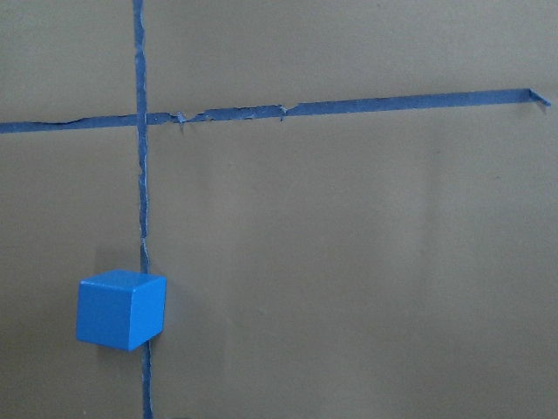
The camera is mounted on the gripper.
grip width for the blue block @ (120, 303)	7 cm
depth to the blue block @ (120, 303)	31 cm
